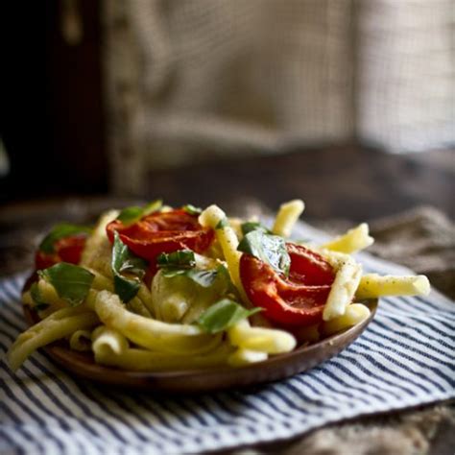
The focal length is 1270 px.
At its longest, the yellow pasta noodle at [164, 360] measures roughly 76 mm.
Comparing the real dimensions of the red tomato slice at [162, 233] and the food on plate at [195, 289], the bigger is the food on plate.
Measured from the camera, the wooden plate at [210, 374] is 563 mm away.
A straight line from the food on plate at [195, 289] to the yellow pasta noodle at [164, 360] would be 44 mm long.
